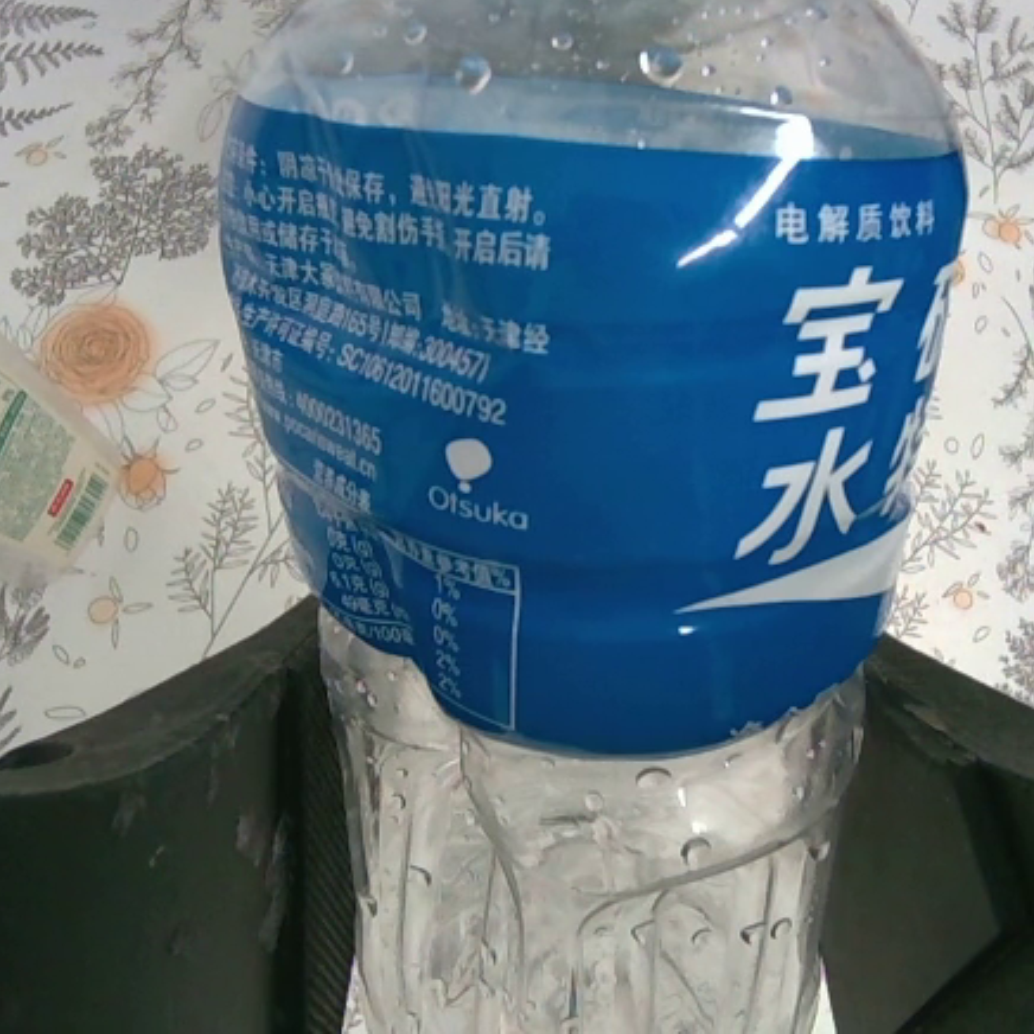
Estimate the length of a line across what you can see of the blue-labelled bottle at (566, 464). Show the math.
Physical size ≈ 5.2 cm
Edge pixels: (281, 464), (909, 464)
Size in pixels = 909 - 281 = 628 px
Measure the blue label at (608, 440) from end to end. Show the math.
Physical size ≈ 5.4 cm
Edge pixels: (263, 415), (909, 463)
Size in pixels = √((909 - 263)² + (463 - 415)²) = 648 px
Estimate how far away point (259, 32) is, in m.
0.400
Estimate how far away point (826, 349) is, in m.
0.065
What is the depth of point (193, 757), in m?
0.075
